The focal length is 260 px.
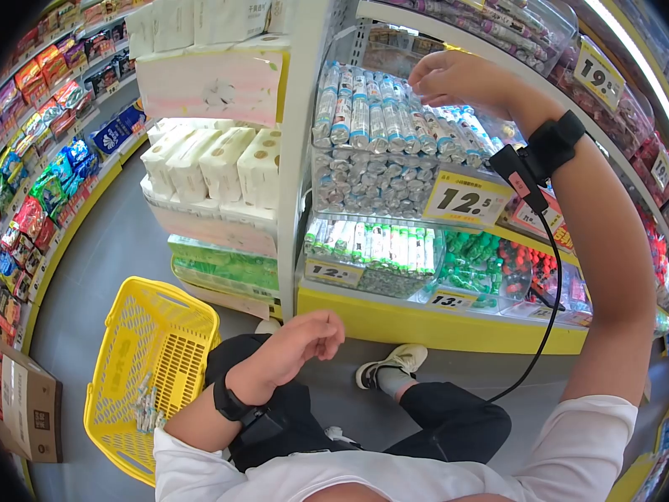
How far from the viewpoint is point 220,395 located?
25.2 cm

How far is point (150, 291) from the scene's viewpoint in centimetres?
53.0

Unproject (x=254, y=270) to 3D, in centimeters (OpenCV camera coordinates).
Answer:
(-20.1, 4.7, 62.6)

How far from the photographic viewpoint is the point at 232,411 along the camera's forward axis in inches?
9.73

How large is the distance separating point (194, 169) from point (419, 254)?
1.361 ft

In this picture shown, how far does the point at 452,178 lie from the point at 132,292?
28.90 inches

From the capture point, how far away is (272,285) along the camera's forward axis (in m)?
0.64

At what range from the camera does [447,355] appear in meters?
0.84

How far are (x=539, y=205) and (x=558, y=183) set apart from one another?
3.2 centimetres

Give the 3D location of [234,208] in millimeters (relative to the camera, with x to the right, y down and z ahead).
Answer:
(-174, -75, 418)

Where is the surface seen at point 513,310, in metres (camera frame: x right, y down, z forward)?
(0.487, 0.159, 0.560)

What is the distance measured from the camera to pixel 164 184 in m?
0.39

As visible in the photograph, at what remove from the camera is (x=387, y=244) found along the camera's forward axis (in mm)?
450

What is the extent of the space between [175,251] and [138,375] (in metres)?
0.41

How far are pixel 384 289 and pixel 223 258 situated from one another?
1.284 feet

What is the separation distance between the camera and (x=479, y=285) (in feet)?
1.79

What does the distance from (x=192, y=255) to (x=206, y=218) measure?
21.3 centimetres

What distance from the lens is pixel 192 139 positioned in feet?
1.24
